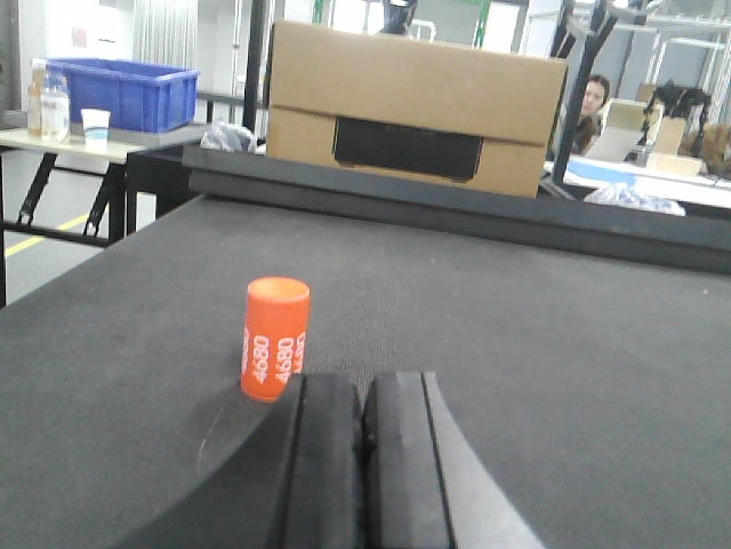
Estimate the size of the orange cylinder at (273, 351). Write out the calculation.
True size ≈ 8.7 cm
Endpoints: (268, 400), (281, 277)
Apparent size = sqrt((281 - 268)^2 + (400 - 277)^2) = 124 px
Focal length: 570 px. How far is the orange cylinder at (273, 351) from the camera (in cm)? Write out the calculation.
Depth = focal length * true size / apparent size = 570 * 8.7 / 124 = 40.0 cm
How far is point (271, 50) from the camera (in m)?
0.975
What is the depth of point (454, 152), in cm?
91.8
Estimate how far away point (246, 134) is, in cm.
141.4
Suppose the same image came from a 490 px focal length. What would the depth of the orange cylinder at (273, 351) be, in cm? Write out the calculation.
Depth = focal length * true size / apparent size = 490 * 8.7 / 124 = 34.4 cm
